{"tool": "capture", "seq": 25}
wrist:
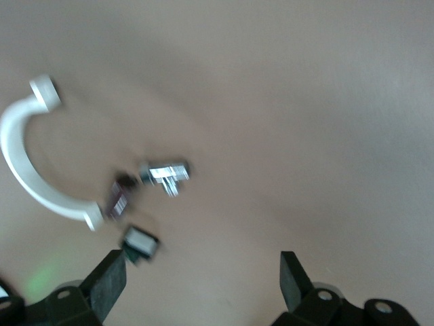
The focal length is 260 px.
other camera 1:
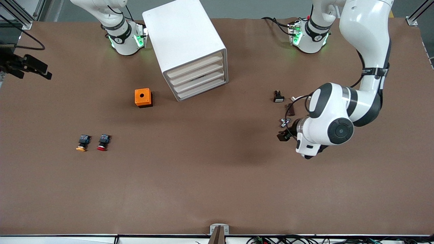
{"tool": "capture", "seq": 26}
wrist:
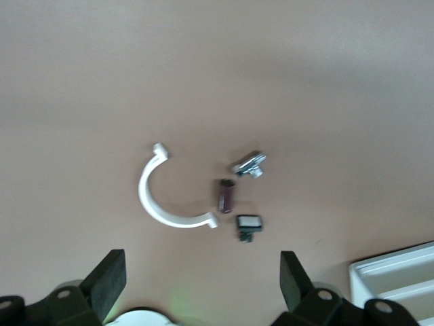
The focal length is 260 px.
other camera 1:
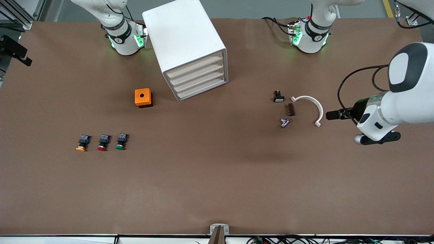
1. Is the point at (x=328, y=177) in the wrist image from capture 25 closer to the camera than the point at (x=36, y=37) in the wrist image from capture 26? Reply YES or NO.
YES
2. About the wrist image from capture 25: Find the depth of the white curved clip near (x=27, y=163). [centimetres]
35.4 centimeters
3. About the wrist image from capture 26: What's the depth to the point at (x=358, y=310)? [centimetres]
10.3 centimeters
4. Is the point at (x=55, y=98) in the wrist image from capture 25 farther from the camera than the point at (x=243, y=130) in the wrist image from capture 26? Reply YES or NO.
NO
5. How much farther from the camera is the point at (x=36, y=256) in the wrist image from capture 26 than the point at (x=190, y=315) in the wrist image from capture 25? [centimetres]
8.3 centimeters
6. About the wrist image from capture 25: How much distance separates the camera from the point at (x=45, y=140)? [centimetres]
33.6 centimeters
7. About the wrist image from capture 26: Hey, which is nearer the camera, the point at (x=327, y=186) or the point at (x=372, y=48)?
the point at (x=372, y=48)
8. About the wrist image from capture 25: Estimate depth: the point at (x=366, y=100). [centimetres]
26.0 centimeters
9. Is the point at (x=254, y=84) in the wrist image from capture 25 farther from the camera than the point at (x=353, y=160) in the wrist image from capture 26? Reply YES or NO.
NO
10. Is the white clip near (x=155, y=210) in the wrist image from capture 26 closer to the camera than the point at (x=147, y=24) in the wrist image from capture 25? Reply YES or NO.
NO
